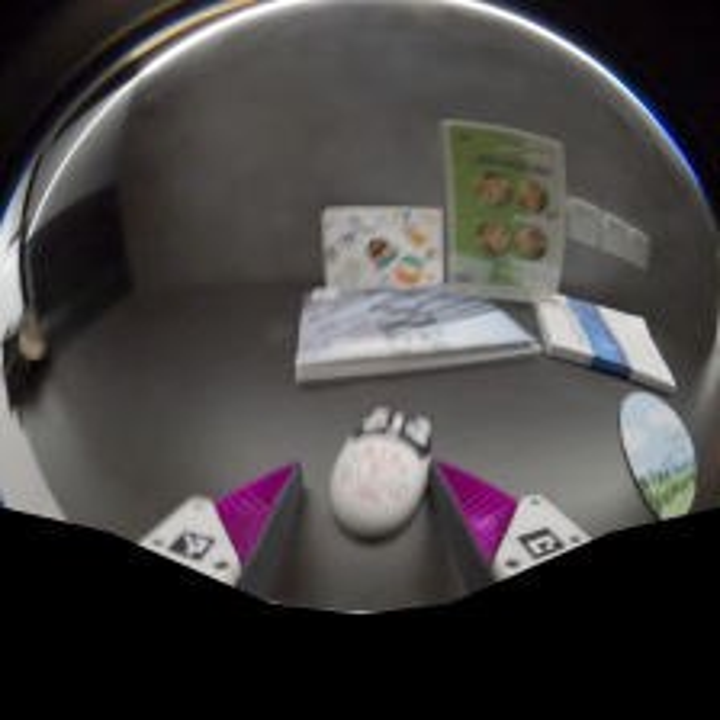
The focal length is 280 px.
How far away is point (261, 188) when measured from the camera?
47.0 cm

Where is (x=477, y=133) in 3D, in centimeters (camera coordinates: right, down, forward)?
(18.2, -35.2, 29.7)

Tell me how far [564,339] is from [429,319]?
0.199 m

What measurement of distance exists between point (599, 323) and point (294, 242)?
61.0 cm

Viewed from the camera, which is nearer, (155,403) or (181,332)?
(155,403)

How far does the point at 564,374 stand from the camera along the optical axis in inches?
11.33

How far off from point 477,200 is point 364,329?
279mm

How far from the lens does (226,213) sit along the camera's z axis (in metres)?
0.507

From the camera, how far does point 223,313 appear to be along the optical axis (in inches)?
18.13

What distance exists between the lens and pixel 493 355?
306 millimetres

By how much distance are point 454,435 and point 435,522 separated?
84 mm

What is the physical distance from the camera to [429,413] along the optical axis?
0.252 m

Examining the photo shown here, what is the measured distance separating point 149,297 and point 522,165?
0.909m

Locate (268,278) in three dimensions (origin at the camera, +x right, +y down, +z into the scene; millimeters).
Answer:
(-203, -179, 581)

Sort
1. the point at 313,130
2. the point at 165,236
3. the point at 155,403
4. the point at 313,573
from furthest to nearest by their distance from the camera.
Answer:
the point at 165,236, the point at 313,130, the point at 155,403, the point at 313,573

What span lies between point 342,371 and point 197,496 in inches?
7.38

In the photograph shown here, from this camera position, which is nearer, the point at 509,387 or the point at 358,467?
the point at 358,467

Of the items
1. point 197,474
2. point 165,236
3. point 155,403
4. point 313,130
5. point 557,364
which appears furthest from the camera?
point 165,236

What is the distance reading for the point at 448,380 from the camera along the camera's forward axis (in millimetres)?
290

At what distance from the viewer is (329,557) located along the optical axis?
5.68 inches

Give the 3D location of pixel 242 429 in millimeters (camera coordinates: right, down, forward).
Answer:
(-109, 65, 239)

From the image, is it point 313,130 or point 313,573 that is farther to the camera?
point 313,130

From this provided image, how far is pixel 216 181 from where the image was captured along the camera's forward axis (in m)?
0.465
